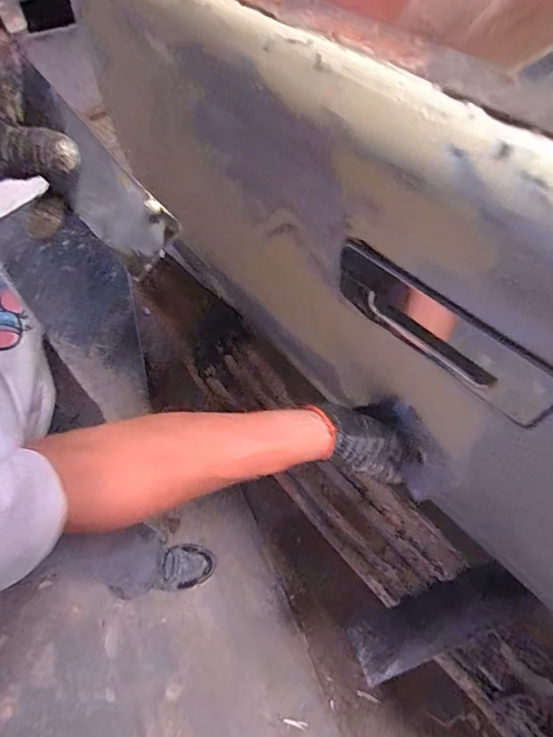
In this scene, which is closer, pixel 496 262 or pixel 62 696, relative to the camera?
pixel 496 262

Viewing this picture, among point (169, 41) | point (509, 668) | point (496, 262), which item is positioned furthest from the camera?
point (509, 668)

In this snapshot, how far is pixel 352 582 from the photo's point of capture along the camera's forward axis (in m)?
1.159

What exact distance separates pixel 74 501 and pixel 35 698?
1.039 metres

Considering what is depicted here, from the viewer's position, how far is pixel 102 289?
61.34 inches

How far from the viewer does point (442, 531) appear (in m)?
0.783

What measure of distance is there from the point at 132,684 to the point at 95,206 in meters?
1.182

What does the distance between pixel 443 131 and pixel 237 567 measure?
3.832ft

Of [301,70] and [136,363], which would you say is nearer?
[301,70]

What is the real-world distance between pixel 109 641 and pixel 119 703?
0.134 metres

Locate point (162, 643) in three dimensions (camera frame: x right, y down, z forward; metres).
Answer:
(-0.289, 0.698, 1.121)

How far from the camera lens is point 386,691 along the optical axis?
1.042 meters

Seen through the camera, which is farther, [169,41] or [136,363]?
[136,363]

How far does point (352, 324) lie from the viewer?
47.1 cm

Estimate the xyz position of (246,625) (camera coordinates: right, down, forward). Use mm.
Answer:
(-78, 663, 1139)

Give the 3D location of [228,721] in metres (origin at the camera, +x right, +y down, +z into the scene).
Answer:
(-0.112, 0.827, 1.034)

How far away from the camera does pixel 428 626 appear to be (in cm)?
74.2

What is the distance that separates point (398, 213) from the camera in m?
0.326

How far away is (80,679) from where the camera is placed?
1058 millimetres

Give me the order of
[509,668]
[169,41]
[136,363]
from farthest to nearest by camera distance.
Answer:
[136,363]
[509,668]
[169,41]

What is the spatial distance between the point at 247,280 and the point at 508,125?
0.412 m

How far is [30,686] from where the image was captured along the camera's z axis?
1.027 metres

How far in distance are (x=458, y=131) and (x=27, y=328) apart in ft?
1.362
